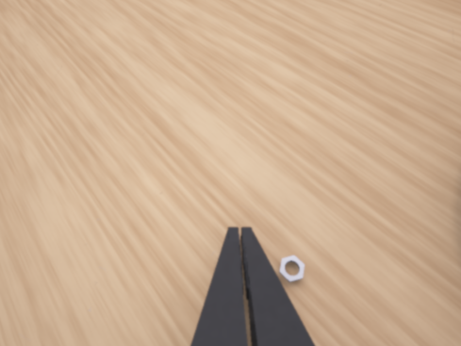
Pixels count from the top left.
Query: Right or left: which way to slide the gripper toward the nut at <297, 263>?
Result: Right.
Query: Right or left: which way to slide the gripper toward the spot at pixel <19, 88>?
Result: Left.
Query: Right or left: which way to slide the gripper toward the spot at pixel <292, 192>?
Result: Right.
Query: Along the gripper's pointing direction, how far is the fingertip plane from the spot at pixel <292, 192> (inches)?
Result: The spot at pixel <292, 192> is 0.7 inches ahead.
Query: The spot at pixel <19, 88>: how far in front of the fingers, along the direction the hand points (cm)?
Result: About 11.8 centimetres.
